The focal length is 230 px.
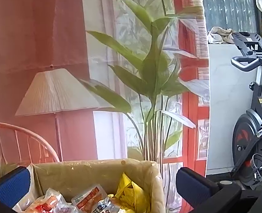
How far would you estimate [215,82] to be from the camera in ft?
5.258

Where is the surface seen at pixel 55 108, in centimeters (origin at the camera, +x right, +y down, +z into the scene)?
(-20.8, 0.5, 60.8)

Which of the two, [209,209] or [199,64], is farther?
[199,64]

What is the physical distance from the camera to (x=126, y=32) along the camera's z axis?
2.029 ft

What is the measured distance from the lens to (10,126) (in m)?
0.582

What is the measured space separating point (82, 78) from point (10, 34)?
239 millimetres

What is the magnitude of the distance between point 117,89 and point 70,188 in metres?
0.300

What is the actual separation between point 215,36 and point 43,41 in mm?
1361

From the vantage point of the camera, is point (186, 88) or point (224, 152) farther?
point (224, 152)

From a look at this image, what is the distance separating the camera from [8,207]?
0.064 m

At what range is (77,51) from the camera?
0.593m

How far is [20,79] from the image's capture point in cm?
56.5

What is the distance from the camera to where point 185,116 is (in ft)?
2.354

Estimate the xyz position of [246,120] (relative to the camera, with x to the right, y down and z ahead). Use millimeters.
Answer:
(754, 83, 1355)

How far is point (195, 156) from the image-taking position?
757 mm

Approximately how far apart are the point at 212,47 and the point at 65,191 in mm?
1424

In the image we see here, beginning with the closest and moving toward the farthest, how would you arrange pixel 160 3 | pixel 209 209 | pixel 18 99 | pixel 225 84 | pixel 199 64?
pixel 209 209, pixel 18 99, pixel 160 3, pixel 199 64, pixel 225 84
